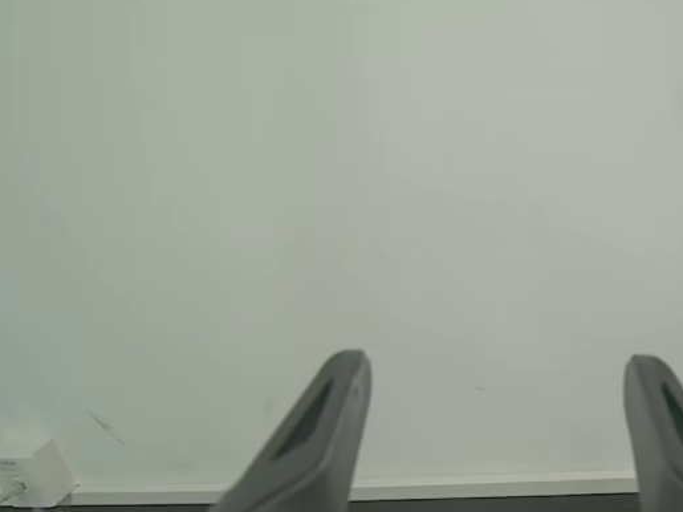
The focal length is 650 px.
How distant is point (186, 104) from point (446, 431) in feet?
1.48

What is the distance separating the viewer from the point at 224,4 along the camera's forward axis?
675mm

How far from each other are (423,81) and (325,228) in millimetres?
188

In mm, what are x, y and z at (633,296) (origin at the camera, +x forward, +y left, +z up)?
(607, -287, -37)

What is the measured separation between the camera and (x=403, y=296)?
2.335ft

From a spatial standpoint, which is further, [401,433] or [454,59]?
[401,433]

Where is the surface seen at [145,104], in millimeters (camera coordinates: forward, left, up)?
(750, 192, 152)

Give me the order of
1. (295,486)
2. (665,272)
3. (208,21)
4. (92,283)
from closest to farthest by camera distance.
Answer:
(295,486)
(665,272)
(208,21)
(92,283)

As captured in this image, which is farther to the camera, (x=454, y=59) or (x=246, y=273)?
(x=246, y=273)

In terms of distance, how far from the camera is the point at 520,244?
2.089 feet

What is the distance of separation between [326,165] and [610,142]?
0.924ft

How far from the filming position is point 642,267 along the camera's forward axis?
1.945 feet

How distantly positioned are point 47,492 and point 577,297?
0.80m

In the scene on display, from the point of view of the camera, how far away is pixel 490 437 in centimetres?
73.7

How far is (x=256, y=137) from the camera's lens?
71.1cm

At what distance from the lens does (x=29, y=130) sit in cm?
82.1

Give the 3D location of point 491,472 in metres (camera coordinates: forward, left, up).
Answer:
(0.755, -0.176, -0.263)

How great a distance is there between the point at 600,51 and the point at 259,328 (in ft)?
1.58

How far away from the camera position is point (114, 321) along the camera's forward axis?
88.3 cm

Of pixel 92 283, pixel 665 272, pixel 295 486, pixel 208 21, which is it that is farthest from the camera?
pixel 92 283

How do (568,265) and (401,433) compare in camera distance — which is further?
(401,433)

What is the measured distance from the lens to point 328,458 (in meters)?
0.09

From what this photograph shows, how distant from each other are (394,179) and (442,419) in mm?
289
